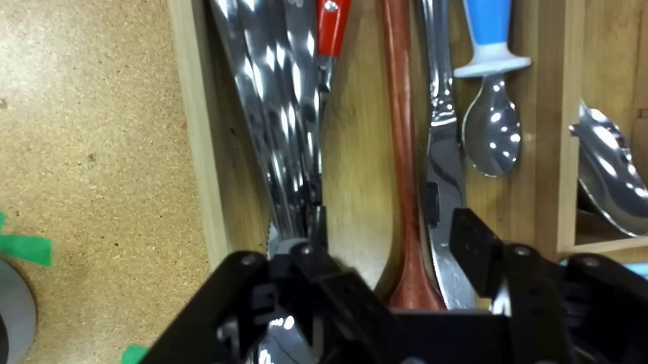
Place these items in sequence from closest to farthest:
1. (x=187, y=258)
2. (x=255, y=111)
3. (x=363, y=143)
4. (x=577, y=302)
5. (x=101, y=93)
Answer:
(x=577, y=302) < (x=255, y=111) < (x=363, y=143) < (x=101, y=93) < (x=187, y=258)

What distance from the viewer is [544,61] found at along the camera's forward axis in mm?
149

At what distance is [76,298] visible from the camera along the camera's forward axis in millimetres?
299

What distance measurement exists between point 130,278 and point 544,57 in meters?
0.313

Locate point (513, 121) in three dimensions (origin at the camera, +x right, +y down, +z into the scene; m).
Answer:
(0.081, -0.027, 0.158)

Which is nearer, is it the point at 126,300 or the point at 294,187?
the point at 294,187

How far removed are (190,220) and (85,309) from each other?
4.48 inches

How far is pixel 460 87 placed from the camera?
0.161 m

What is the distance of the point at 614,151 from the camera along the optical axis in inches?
6.20

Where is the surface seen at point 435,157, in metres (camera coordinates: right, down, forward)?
(0.049, -0.011, 0.162)

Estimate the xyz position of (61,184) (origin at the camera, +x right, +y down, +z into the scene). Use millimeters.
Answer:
(-199, 0, 281)

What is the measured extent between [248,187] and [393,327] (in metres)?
0.111

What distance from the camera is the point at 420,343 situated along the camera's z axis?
0.265ft

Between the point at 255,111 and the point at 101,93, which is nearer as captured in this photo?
the point at 255,111

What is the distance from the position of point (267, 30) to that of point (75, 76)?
0.666 ft

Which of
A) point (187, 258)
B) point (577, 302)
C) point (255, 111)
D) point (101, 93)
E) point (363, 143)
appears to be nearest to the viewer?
point (577, 302)

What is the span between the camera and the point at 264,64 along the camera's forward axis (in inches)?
5.65

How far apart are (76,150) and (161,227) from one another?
0.273 feet

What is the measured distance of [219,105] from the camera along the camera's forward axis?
6.27 inches

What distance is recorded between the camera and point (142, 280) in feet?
0.985

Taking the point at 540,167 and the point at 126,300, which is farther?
the point at 126,300

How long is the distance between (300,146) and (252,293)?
2.61 inches

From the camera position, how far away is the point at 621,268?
0.113m
